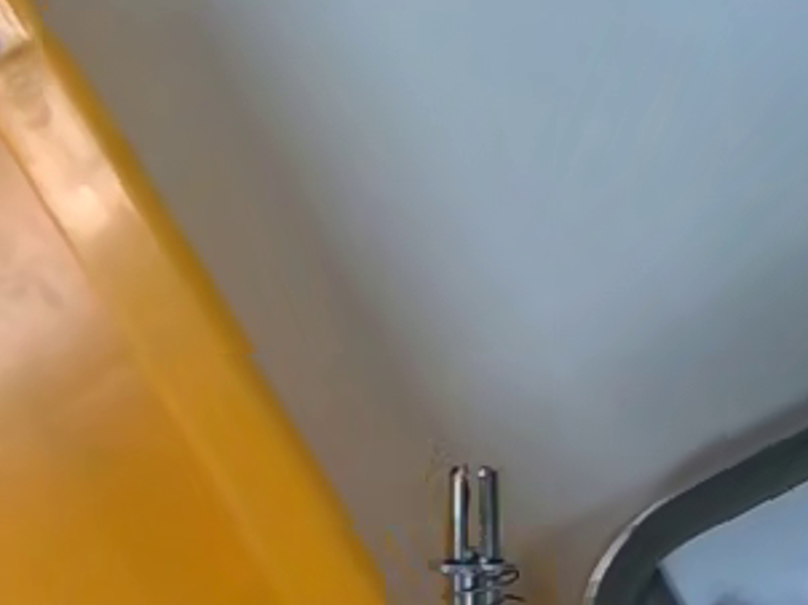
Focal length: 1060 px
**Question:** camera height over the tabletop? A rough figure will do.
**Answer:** 25 centimetres.

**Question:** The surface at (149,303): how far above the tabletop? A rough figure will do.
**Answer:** 7 centimetres.

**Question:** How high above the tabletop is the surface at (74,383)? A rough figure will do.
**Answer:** 0 centimetres.

